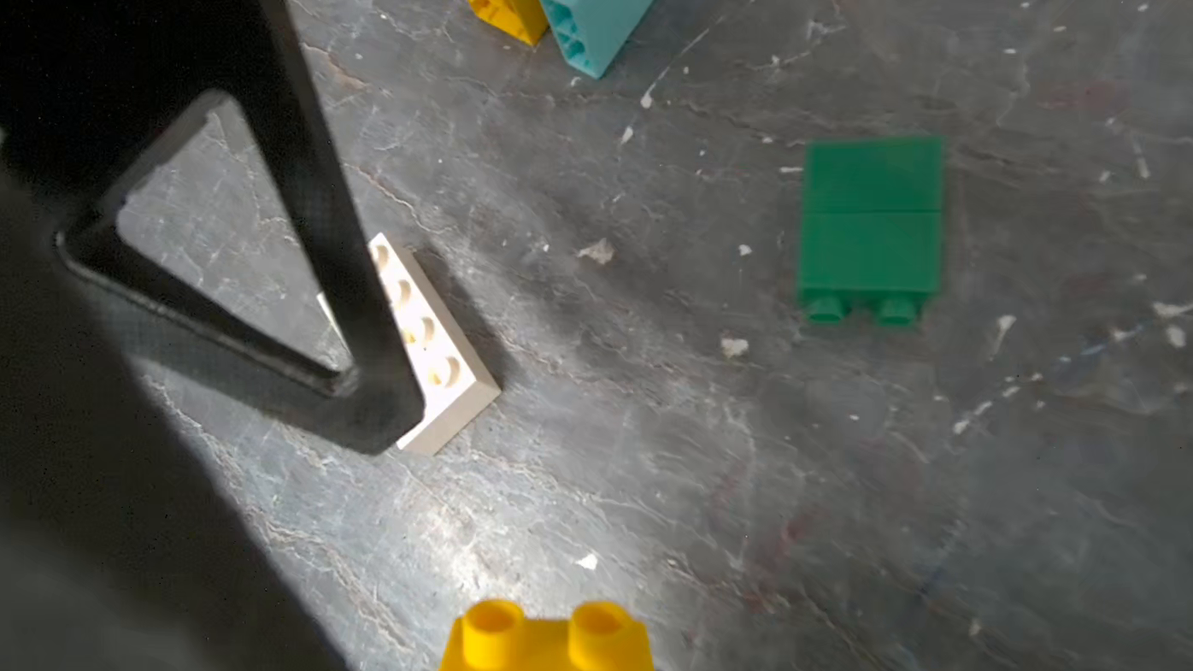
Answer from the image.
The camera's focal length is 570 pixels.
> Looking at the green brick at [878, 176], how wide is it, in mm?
17
